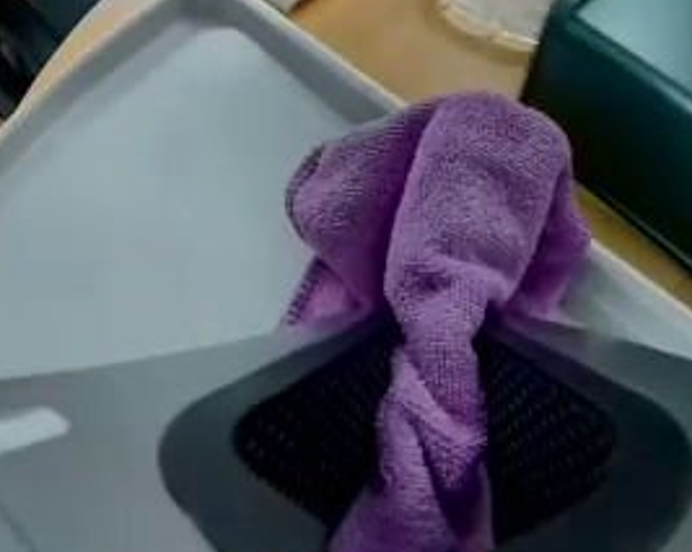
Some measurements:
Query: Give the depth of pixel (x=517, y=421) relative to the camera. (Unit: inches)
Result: The depth is 3.6 in.
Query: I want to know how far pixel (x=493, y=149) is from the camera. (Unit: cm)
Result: Somewhere near 9.1 cm.
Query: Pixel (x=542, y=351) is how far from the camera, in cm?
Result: It's roughly 8.2 cm from the lens.
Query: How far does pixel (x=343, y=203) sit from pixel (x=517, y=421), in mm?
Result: About 70 mm apart.
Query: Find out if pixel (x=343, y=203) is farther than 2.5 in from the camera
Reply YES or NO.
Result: YES.
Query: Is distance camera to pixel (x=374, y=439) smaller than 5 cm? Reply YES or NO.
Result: NO.
